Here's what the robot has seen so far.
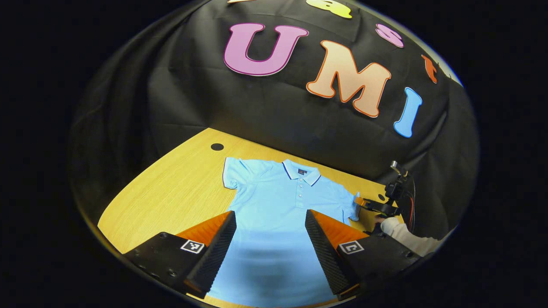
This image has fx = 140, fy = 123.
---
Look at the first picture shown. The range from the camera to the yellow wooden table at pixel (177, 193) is 29 centimetres.
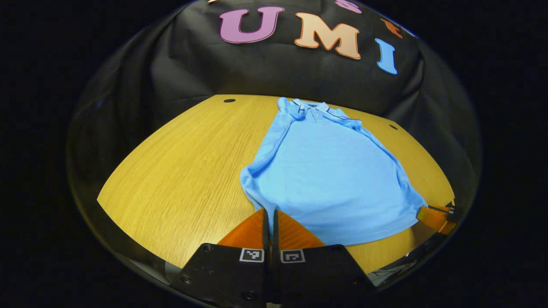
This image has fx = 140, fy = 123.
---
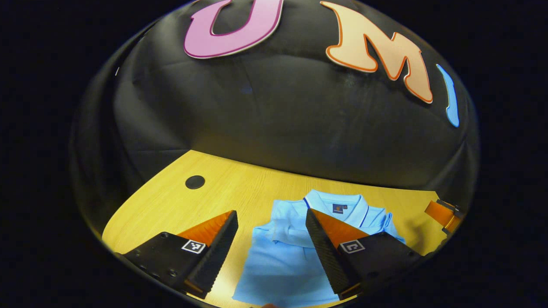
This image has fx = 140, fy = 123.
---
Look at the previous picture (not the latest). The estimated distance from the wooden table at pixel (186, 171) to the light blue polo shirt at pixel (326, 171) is 24 centimetres.
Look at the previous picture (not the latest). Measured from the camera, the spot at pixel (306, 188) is 20 centimetres away.
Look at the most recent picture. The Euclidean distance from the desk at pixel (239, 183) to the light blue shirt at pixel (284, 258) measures 21 centimetres.
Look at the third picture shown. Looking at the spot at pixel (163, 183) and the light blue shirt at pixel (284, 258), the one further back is the spot at pixel (163, 183).
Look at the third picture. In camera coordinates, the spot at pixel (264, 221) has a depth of 22 centimetres.
